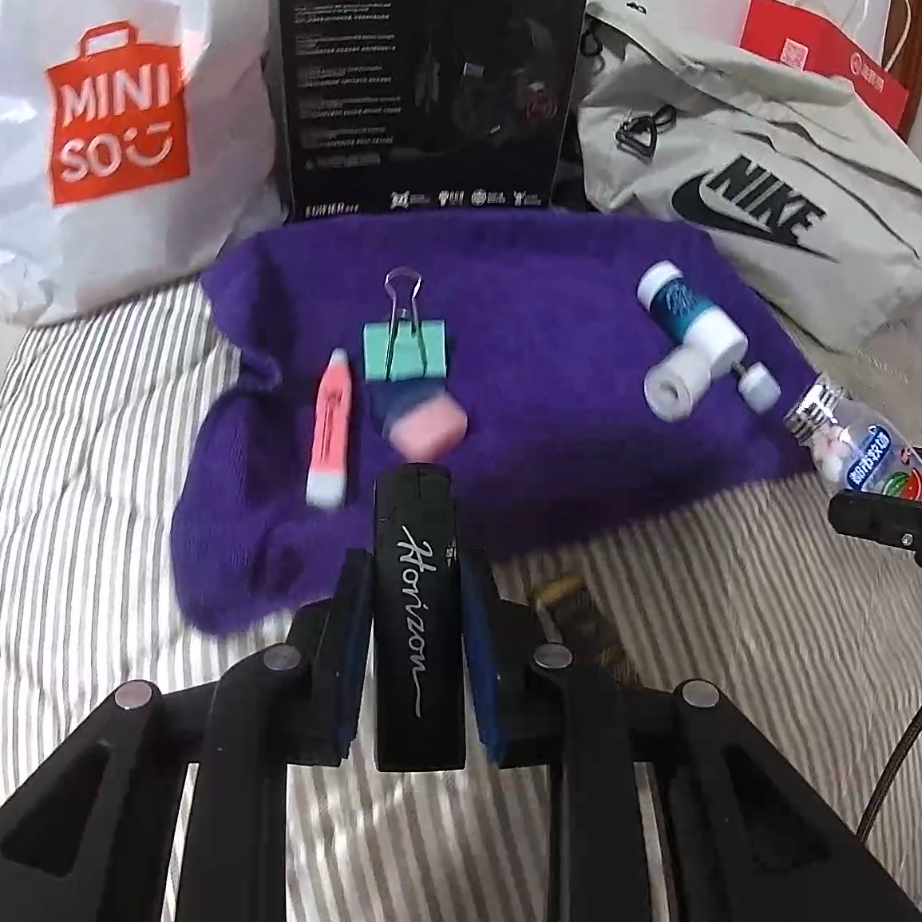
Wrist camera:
Q1. Point to the black Hecate box, then give the depth in cm.
A1. (429, 68), 26.0 cm

Q2. Give the pixel coordinates of a white Miniso bag.
A2. (103, 108)

Q3. Can the camera see the pink eraser right now? (yes/no)
A3. yes

Q4. Where in the image do you see a small white cap, and how far from the camera (in cm)?
A4. (759, 385), 23.7 cm

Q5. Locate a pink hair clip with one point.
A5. not visible

